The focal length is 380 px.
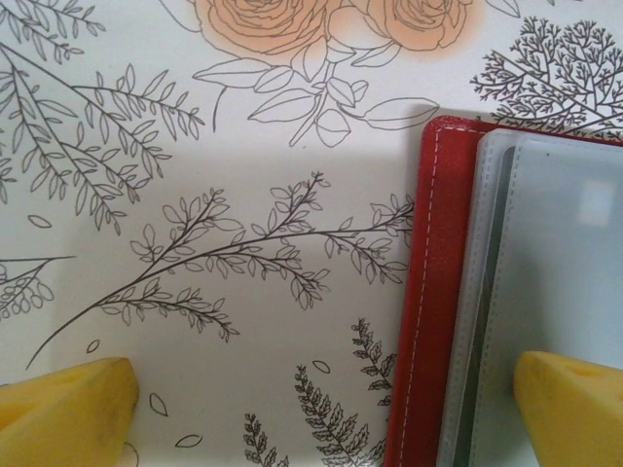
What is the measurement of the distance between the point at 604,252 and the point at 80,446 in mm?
126

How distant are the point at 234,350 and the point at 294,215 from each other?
0.04 meters

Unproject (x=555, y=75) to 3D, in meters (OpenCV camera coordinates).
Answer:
(0.067, -0.044, 0.104)

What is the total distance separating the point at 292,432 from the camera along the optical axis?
9.9cm

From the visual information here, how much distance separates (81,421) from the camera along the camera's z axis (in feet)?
0.24

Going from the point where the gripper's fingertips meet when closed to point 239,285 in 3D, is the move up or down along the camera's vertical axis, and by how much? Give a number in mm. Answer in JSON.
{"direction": "up", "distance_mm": 21}

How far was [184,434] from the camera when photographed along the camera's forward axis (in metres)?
0.10

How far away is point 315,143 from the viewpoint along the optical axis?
0.326 feet

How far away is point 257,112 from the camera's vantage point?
0.321 ft

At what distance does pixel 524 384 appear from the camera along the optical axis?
0.286ft

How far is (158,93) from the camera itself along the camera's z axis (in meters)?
0.10

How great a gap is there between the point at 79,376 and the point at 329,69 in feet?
0.31

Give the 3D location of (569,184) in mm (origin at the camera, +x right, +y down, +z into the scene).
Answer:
(62, -12, 91)

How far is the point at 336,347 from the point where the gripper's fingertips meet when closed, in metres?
0.009

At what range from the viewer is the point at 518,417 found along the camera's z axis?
0.10 meters

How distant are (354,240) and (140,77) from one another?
0.07 m

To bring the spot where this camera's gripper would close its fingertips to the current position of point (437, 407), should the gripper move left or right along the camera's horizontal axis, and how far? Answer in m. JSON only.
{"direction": "right", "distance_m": 0.030}

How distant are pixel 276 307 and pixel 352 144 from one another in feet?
0.15

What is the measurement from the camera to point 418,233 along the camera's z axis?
0.10 m

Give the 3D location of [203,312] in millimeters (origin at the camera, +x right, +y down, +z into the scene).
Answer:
(-28, 20, 97)

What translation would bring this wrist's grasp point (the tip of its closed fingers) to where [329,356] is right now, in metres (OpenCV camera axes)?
(0.002, -0.002, 0.006)

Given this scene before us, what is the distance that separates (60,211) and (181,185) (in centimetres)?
3.1
